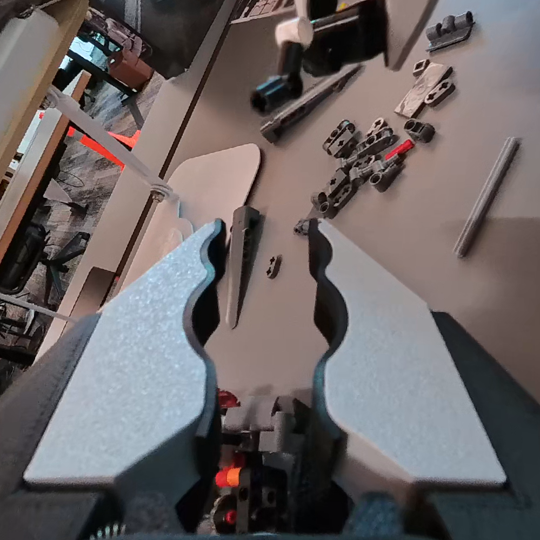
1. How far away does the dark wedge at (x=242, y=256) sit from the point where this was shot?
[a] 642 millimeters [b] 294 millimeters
b
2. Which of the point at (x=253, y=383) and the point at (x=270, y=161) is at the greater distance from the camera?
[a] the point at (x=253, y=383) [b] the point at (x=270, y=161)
b
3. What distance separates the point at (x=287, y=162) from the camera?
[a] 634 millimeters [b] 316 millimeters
b
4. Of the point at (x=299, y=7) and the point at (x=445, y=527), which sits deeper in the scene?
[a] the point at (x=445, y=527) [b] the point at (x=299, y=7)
b
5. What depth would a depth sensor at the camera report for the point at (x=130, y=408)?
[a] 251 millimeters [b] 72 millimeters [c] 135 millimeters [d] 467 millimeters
b
